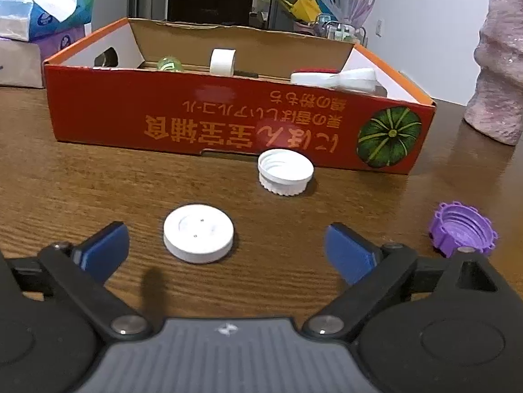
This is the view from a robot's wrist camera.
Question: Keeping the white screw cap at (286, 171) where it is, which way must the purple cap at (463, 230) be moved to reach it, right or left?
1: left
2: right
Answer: 1

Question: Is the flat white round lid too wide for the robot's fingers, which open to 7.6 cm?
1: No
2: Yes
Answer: 1

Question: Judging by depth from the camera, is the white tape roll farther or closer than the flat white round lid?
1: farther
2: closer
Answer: 1

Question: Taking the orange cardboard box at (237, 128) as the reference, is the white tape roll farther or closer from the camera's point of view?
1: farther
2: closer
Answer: 1

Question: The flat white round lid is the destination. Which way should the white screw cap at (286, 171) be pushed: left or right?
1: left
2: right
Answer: 1

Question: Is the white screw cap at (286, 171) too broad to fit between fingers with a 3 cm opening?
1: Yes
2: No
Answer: 1

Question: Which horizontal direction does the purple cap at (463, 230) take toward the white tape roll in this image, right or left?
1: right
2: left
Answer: 2

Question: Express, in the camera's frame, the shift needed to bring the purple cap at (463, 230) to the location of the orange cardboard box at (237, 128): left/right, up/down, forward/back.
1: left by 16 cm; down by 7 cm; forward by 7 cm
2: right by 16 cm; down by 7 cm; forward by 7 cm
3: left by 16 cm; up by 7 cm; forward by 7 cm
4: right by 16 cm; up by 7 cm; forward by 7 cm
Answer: 3

